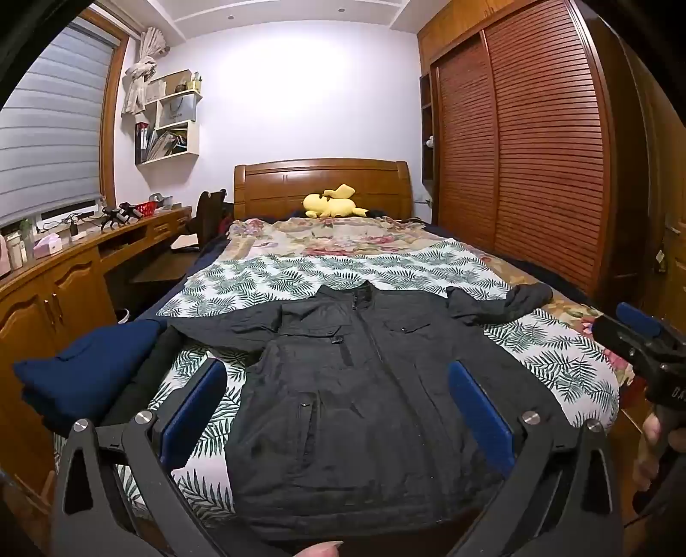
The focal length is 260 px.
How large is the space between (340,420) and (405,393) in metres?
0.110

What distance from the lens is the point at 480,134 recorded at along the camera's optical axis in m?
1.079

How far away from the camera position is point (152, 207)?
56.05 inches

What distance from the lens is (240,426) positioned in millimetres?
284

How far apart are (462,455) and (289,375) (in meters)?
0.288

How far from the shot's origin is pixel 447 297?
0.641 meters

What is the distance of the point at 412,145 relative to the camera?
72.03 inches

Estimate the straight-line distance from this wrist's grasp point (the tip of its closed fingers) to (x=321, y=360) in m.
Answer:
0.329

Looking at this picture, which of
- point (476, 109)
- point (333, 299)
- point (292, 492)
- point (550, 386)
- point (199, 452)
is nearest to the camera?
point (292, 492)

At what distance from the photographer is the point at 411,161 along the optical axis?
6.163 ft

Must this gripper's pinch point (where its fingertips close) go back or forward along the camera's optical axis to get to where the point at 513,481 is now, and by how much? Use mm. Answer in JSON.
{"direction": "back", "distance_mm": 89}

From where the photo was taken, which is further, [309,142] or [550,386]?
[309,142]

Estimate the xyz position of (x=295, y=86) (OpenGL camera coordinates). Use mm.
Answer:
(-308, 1536, -1567)

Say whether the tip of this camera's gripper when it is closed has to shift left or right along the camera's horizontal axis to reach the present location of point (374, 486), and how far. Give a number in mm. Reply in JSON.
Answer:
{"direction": "right", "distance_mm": 40}

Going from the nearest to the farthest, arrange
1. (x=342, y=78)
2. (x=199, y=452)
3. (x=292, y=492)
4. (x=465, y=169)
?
(x=292, y=492) < (x=199, y=452) < (x=465, y=169) < (x=342, y=78)

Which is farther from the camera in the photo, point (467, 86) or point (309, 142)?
point (309, 142)

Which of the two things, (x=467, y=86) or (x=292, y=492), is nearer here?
(x=292, y=492)

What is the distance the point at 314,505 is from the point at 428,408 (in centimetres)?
19.8

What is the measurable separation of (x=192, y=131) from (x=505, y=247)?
83.41 inches

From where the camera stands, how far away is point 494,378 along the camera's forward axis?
35.3cm

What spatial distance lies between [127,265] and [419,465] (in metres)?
1.503

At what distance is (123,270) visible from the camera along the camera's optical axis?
104.6 centimetres

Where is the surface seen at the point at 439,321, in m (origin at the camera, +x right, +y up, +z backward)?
(0.234, -0.074, -0.566)

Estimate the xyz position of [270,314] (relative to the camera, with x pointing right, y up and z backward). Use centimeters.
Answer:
(-14.4, -5.6, -56.9)

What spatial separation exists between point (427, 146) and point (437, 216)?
0.585 m

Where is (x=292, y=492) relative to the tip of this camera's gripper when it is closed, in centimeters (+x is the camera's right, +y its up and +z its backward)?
(-4.5, -17.7, -8.3)

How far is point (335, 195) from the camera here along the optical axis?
5.735 ft
